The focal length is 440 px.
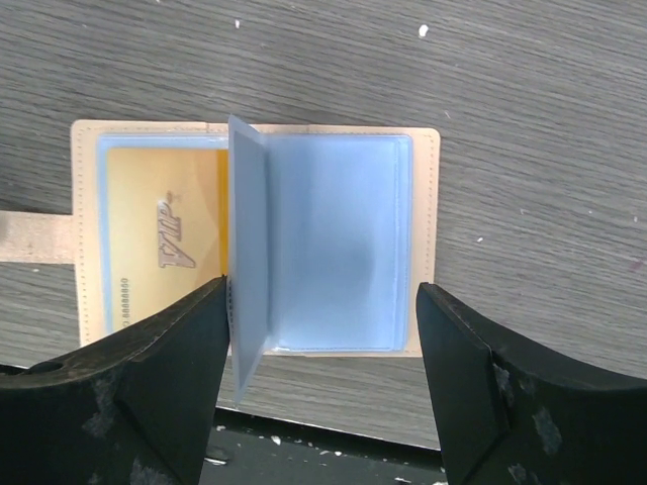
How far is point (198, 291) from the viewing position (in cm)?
13.3

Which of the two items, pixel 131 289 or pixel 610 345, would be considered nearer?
pixel 131 289

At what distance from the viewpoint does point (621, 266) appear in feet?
0.678

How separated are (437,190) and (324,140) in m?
0.056

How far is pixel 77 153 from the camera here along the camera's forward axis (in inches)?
7.42

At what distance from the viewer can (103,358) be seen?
0.271 ft

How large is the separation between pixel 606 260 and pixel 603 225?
0.017 meters

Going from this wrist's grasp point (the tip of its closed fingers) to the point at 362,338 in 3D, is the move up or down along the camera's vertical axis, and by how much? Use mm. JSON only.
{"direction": "down", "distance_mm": 28}

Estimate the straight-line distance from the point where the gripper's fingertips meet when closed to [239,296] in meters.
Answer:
0.028

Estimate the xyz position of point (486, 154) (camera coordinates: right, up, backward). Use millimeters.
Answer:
(74, 40, -197)

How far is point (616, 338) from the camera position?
21.1cm

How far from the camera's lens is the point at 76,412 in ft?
0.198

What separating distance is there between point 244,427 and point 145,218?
0.109m

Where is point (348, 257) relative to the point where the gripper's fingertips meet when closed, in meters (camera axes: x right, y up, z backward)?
(0.012, 0.011, -0.048)

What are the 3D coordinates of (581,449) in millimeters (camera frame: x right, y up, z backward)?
(33, -27, -55)

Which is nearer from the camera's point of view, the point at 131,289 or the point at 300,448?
the point at 131,289

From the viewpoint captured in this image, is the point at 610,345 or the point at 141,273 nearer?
the point at 141,273

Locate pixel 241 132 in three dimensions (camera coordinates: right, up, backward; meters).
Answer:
(-0.031, 0.041, -0.165)

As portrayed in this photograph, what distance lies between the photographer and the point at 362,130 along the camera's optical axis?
0.194m

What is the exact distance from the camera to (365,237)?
0.197m

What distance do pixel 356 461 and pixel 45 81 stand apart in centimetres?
22.3

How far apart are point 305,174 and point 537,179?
10.7 centimetres

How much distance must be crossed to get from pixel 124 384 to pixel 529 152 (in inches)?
7.47

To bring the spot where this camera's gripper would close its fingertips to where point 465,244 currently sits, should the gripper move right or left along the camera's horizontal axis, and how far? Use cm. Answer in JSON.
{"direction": "right", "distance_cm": 6.7}

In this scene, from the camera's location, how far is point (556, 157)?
19.9 centimetres
